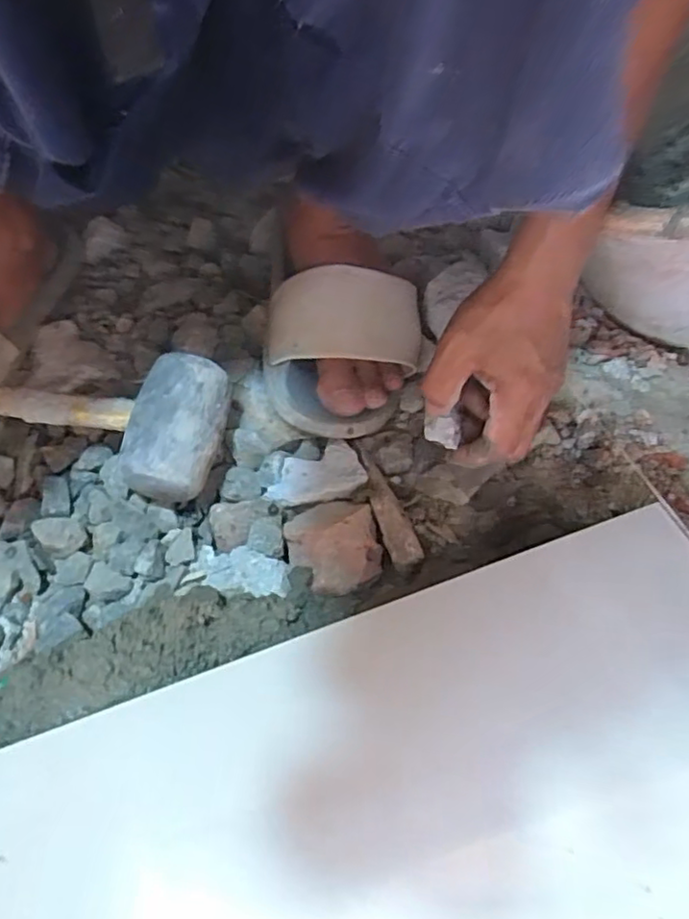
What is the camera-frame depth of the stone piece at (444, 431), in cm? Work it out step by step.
Edges: (454, 408), (454, 450)
True size across the line of sight ≈ 2.8 cm
Size in pixels = 450 - 408 = 42 px
Focal length ≈ 640 px
Distance = focal length * true size / size in pixels = 640 * 2.8 / 42 = 42.7 cm
